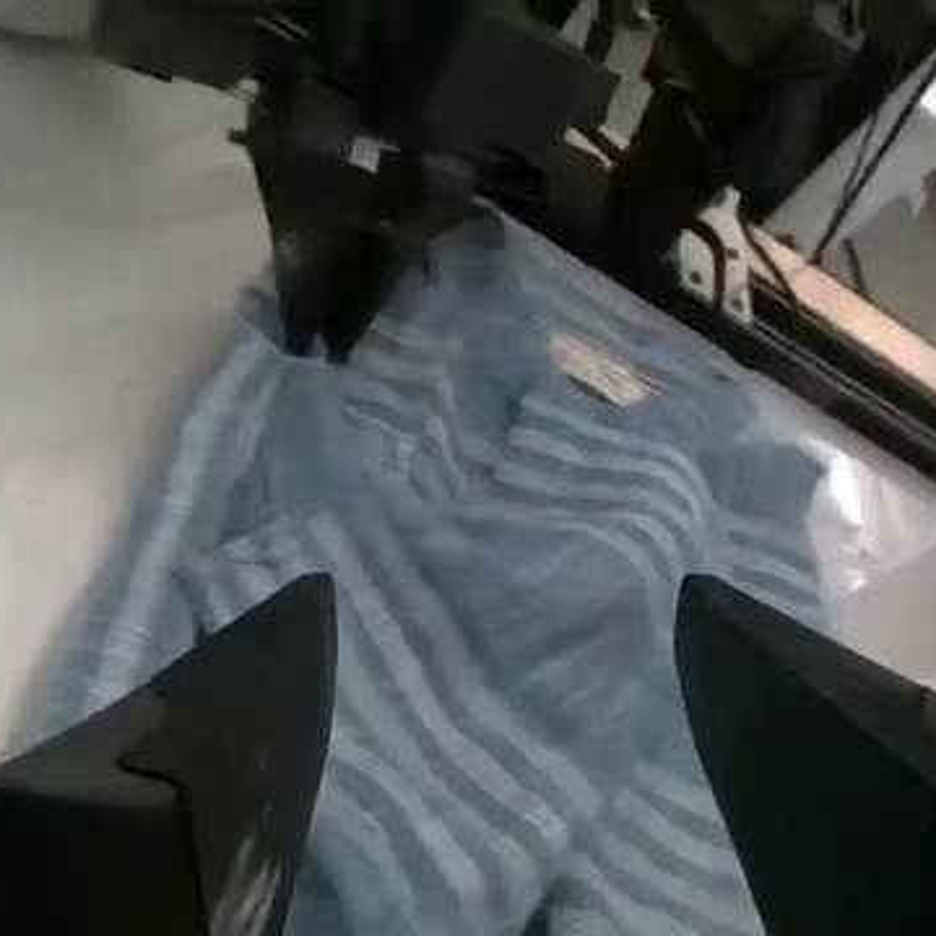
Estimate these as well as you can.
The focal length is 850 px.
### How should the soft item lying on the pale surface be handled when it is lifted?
Grip the edges gently and avoid snagging

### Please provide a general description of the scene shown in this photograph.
A blue striped garment lies somewhat rumpled on a pale surface, with a small beige label visible on it. Two black jaws extend into the view from the lower left and lower right, and another black gripper reaches down from the top. Dark machinery, cables and a long dark rail occupy the upper right.

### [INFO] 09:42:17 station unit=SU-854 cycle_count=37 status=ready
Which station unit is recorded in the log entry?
SU-854

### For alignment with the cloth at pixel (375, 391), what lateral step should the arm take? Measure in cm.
left by 2.9 centimeters

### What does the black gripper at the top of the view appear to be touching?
A blue striped garment

